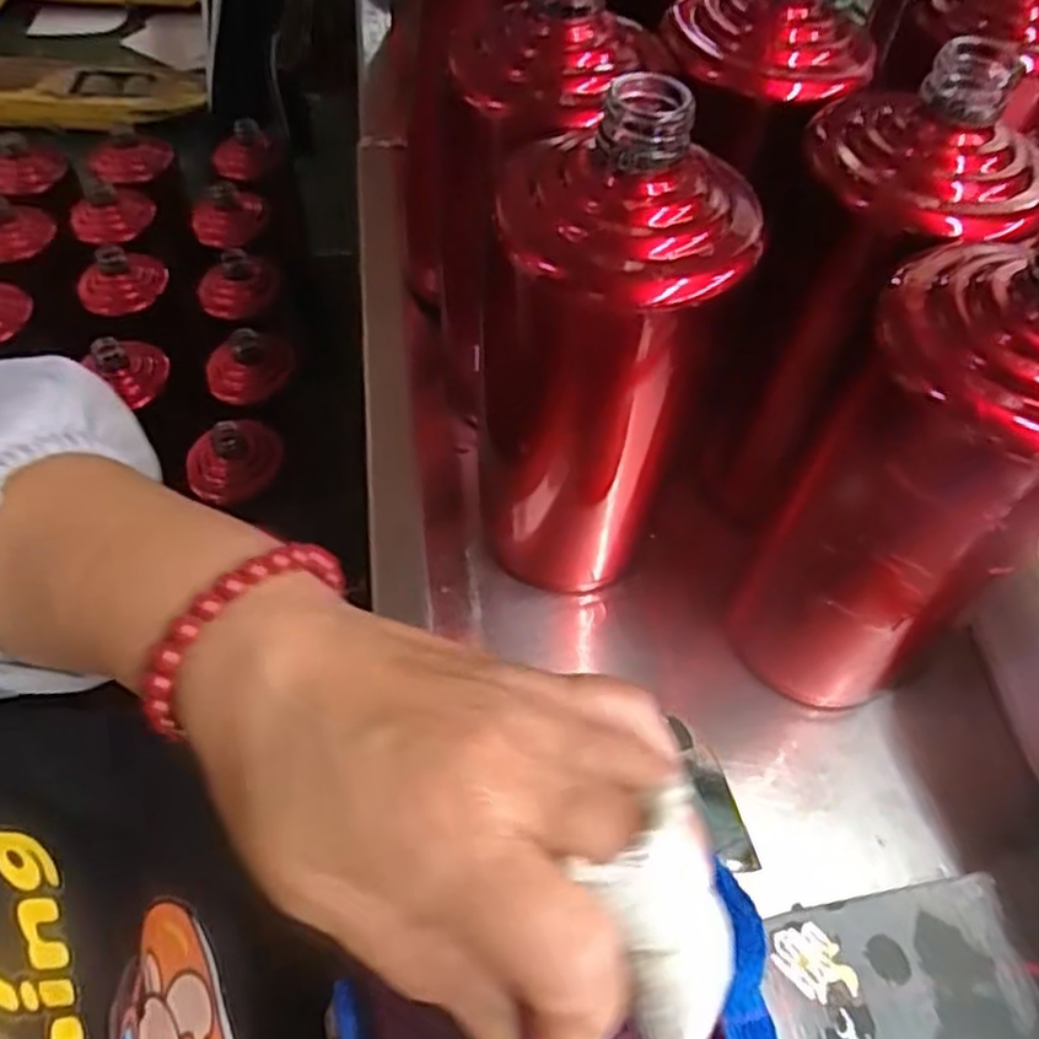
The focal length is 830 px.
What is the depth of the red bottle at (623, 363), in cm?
30.2
